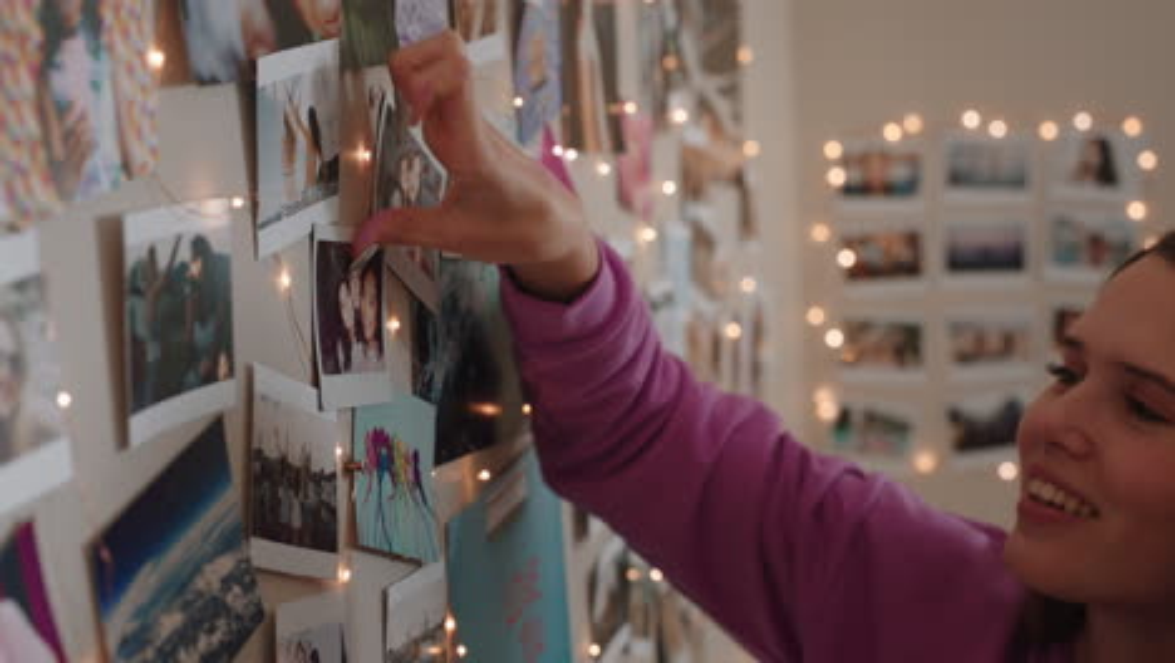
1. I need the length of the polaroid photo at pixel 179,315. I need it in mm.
about 100 mm
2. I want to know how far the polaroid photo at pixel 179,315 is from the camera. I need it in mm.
about 956 mm
